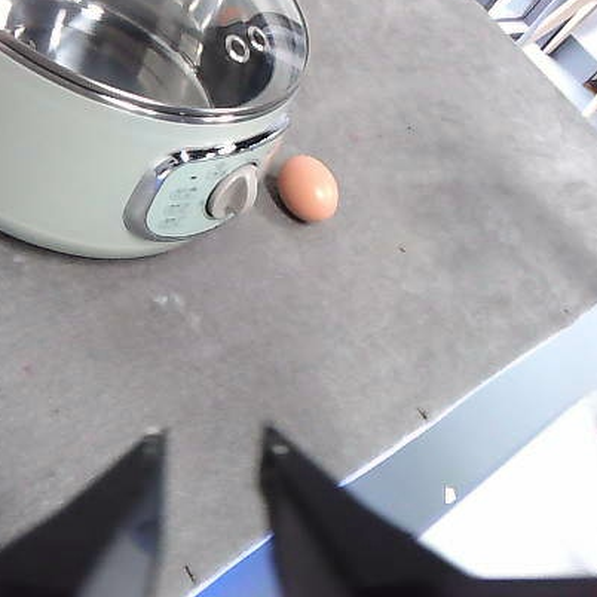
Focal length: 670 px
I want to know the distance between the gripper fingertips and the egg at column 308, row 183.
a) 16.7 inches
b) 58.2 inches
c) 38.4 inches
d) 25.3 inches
a) 16.7 inches
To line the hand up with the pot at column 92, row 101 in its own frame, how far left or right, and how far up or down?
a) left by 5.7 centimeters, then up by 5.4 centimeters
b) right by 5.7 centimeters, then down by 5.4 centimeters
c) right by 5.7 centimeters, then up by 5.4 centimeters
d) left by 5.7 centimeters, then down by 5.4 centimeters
a) left by 5.7 centimeters, then up by 5.4 centimeters
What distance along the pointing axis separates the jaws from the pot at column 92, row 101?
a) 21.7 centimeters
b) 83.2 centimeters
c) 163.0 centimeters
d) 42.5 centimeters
a) 21.7 centimeters
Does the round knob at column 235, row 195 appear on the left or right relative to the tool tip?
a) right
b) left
a) right
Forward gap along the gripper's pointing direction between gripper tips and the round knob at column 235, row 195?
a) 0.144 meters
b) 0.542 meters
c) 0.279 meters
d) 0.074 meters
c) 0.279 meters
